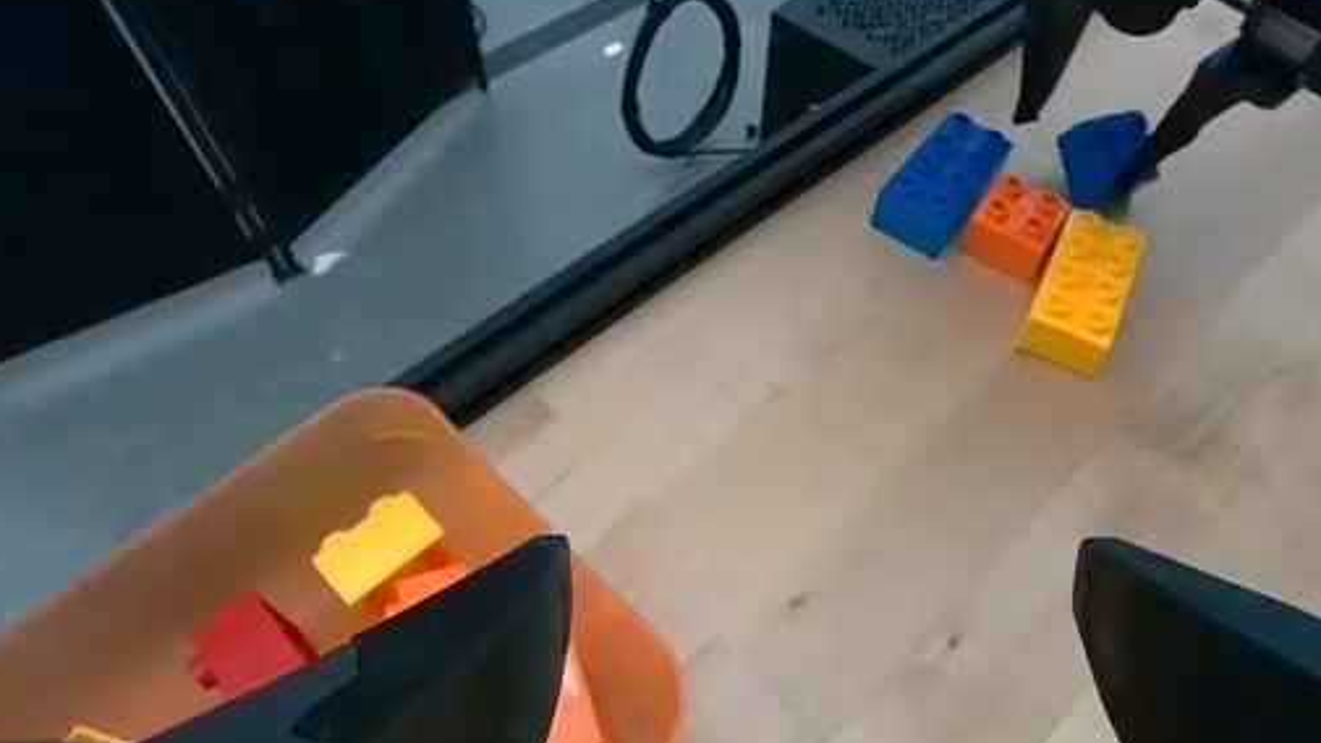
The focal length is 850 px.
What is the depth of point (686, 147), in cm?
145.6
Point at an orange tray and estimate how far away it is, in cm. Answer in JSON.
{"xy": [85, 665], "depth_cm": 20.8}
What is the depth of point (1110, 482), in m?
0.30
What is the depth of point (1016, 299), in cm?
34.2
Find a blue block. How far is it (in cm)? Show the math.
Position in the image: (932, 189)
Edge pixels: (906, 161), (973, 205)
Size in the image = √((973 - 906)² + (205 - 161)²) = 80 px
Physical size ≈ 3.4 cm
Distance from the camera = focal length × physical size / size in the image = 850 × 3.4 / 80 = 36.1 cm
